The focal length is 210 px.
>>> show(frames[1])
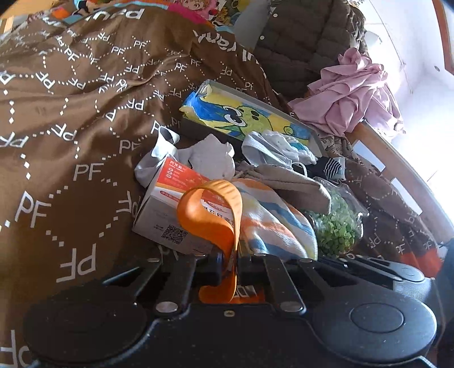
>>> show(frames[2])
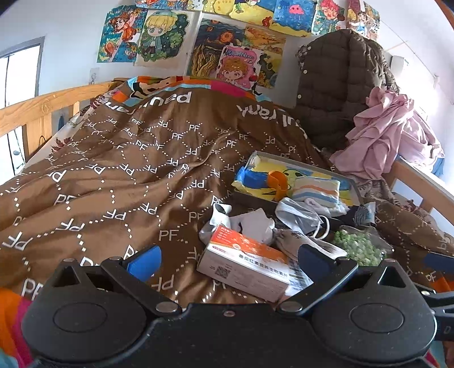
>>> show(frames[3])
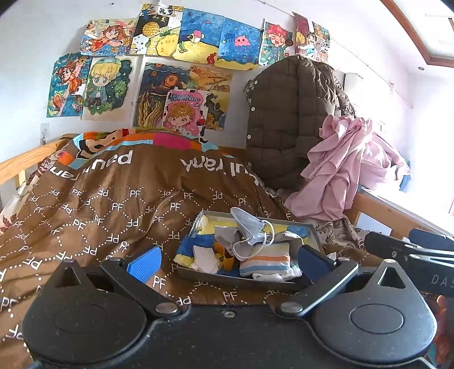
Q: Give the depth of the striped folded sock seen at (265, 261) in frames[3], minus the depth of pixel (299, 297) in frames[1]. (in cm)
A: 37.7 centimetres
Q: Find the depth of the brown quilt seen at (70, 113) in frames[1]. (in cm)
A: 18.8 centimetres
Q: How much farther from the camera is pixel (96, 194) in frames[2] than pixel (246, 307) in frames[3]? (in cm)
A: 20.3 centimetres
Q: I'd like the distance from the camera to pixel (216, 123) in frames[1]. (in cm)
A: 44.4 centimetres
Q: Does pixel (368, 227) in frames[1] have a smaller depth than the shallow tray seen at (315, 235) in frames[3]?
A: yes
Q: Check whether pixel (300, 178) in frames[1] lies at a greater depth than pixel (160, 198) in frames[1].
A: yes
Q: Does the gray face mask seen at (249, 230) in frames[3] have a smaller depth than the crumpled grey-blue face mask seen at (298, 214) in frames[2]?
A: no
